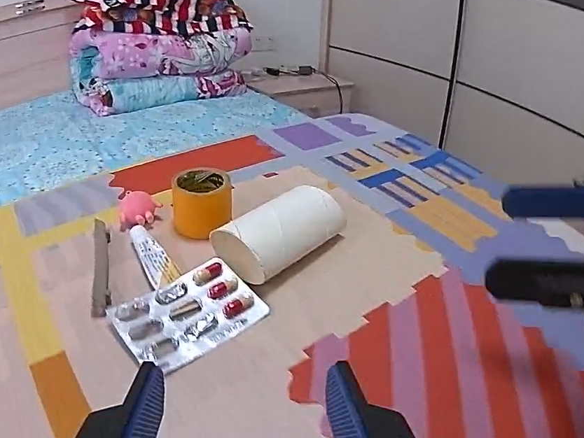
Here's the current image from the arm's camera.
(1) Someone faces the lens and wants the silver pill blister pack. Starting from the white cardboard tube @ 279,242, which way should they reach, their left or right? Answer in JSON.
Solution: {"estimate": "right"}
(2) Consider two statements: the white cardboard tube @ 279,242 is to the right of the small tube @ 152,257, and the white cardboard tube @ 279,242 is to the left of the small tube @ 152,257. Which statement fails, the first claim or the second claim? Answer in JSON.
Solution: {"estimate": "the second claim"}
(3) Suppose a haze effect is added that grows stronger toward the top of the picture; which of the orange tape roll or the silver pill blister pack looks hazier? Answer in JSON.
Solution: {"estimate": "the orange tape roll"}
(4) A scanner reads this picture one horizontal line at a time, beginning with the top line. Which of the orange tape roll or the silver pill blister pack does it reach first? Answer in JSON.
Solution: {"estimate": "the orange tape roll"}
(5) Suppose I mirror this picture across its horizontal axis. Would the pink toy then appear on the right or left? Answer in JSON.
Solution: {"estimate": "left"}
